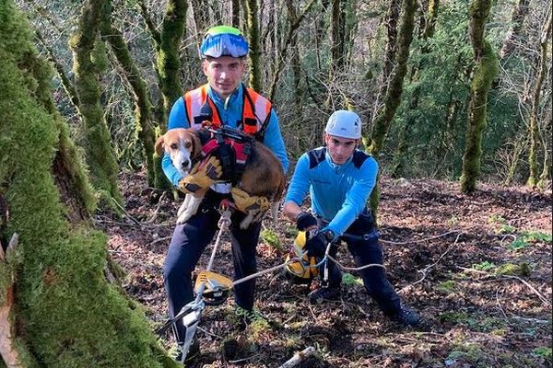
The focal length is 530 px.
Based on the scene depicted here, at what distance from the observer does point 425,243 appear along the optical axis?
802 cm

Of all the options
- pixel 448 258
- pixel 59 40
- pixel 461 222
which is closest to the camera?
pixel 448 258

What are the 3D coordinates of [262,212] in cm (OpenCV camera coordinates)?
(-12, 23, 438)

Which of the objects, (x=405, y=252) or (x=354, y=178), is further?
(x=405, y=252)

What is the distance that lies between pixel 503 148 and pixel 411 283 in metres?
14.9

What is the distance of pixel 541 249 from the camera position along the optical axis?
7.82ft

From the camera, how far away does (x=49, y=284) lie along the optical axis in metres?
2.18

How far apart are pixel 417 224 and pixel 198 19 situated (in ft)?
24.4

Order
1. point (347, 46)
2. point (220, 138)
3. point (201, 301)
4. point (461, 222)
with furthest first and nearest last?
point (347, 46) → point (461, 222) → point (220, 138) → point (201, 301)

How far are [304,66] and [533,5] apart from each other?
764 centimetres

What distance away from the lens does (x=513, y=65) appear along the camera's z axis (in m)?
18.0

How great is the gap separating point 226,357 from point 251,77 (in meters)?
8.17

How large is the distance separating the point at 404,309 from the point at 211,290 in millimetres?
2518

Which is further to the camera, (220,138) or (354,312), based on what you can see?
(354,312)

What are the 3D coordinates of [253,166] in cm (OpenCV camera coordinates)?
(-18, -14, 425)

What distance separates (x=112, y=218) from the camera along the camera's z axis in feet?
29.3

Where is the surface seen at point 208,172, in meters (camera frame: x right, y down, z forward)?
(-0.52, -0.09, 4.07)

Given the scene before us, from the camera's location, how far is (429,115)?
2000 cm

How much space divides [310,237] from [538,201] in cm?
741

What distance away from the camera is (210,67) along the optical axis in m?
4.07

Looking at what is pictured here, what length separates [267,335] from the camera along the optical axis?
478 centimetres

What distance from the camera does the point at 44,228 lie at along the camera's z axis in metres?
2.20
